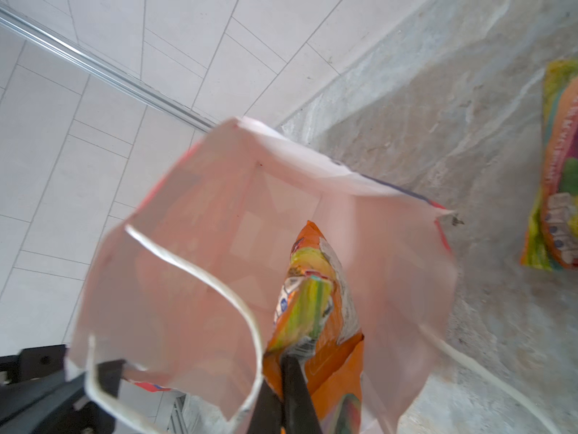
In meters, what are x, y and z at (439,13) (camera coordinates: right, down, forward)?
(0.176, -0.221, 0.307)

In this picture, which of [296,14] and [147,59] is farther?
[147,59]

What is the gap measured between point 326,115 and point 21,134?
67.2 cm

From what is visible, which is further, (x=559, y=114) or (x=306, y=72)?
(x=306, y=72)

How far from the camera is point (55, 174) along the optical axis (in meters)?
0.568

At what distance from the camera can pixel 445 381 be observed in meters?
0.180

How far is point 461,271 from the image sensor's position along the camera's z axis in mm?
196

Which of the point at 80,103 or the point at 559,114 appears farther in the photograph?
the point at 80,103

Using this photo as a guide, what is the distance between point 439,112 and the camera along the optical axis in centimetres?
26.1

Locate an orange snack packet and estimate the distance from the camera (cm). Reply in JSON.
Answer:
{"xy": [328, 337], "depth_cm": 9.4}

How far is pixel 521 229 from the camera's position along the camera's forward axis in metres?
0.177

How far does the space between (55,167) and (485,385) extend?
0.827 meters

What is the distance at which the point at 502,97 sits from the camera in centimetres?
21.7

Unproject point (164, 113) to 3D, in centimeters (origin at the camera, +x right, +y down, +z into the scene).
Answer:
(-35.6, -27.4, 70.2)

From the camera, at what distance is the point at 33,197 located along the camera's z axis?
54.3 cm

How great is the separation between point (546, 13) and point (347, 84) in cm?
24.2

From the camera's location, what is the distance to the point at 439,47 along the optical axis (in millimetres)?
290

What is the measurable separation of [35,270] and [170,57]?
0.544 metres
